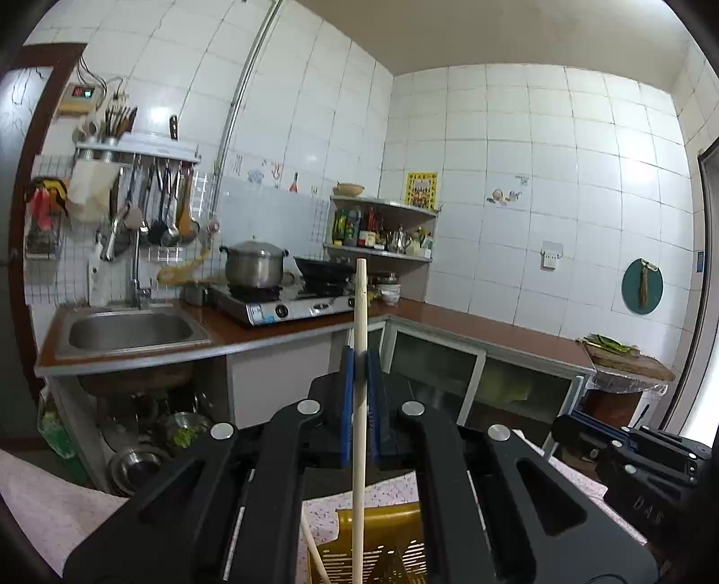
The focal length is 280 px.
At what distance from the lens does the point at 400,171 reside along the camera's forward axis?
2.056m

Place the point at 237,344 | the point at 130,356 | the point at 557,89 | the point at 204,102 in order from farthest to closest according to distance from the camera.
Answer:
the point at 557,89 → the point at 204,102 → the point at 237,344 → the point at 130,356

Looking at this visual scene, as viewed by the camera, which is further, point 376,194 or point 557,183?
point 376,194

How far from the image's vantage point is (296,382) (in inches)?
43.63

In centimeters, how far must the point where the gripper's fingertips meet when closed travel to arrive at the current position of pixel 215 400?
99.4

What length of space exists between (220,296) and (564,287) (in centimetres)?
185.0

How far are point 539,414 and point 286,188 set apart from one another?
181.4 cm

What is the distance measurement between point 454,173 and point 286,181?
3.799 feet

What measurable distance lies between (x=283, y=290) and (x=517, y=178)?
159.6 centimetres

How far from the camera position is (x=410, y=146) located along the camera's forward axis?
1986 mm

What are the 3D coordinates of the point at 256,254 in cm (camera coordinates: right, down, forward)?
(-38.9, -12.1, 99.7)

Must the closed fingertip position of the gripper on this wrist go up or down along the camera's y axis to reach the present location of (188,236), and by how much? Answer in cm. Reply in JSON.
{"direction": "up", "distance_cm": 24.9}

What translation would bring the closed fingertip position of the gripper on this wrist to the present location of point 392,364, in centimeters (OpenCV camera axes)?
(18.3, 39.8, 136.5)

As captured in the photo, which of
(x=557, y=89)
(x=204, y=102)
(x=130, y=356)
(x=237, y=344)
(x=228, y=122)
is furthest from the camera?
(x=557, y=89)

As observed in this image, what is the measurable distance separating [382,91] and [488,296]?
6.176ft

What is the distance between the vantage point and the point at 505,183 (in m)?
1.572

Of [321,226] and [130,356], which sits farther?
[321,226]

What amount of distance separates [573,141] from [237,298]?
2123 millimetres

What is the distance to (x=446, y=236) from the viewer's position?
185.7 centimetres

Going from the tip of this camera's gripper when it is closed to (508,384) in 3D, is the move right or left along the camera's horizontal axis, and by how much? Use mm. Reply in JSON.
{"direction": "right", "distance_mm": 726}

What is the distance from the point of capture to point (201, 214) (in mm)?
1112

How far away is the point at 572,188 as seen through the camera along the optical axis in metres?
1.289

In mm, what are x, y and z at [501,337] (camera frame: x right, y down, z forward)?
(719, 258, 1261)

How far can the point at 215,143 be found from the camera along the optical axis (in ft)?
3.543

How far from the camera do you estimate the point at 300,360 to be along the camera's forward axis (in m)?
1.106

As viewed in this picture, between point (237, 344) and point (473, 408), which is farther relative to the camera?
point (473, 408)

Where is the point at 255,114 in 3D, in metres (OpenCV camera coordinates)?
(-0.549, -0.914, 1.199)
